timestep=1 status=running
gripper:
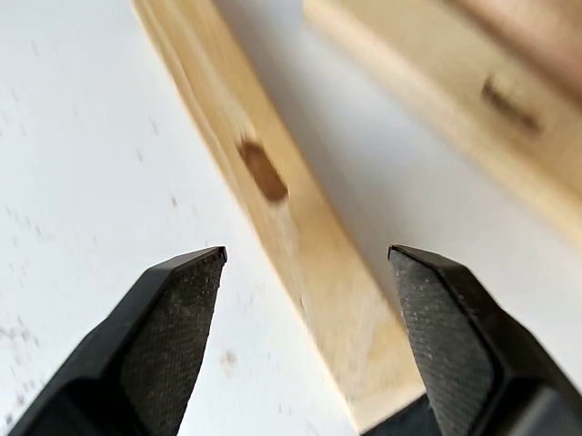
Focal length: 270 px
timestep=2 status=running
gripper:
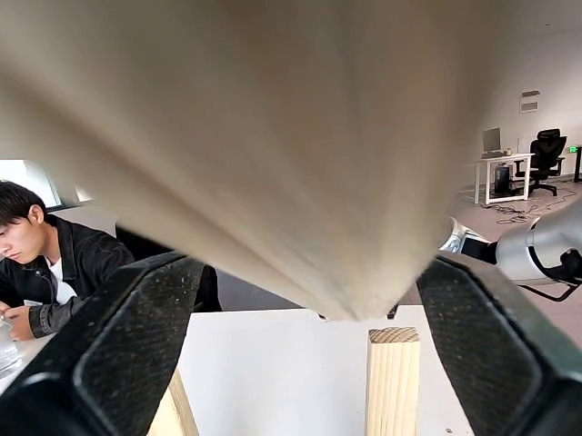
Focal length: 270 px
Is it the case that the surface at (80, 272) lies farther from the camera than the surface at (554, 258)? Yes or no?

yes

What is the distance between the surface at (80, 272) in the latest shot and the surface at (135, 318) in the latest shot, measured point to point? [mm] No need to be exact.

about 1049 millimeters

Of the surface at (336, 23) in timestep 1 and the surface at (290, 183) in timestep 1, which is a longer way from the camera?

the surface at (336, 23) in timestep 1

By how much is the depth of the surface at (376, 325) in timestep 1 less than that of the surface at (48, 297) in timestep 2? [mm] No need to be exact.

761 millimeters

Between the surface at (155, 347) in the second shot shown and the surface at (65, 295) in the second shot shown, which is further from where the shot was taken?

the surface at (65, 295) in the second shot shown

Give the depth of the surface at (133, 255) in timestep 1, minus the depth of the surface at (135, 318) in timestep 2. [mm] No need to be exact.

77 millimeters

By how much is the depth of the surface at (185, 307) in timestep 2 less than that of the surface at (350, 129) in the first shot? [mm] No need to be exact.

65 millimeters

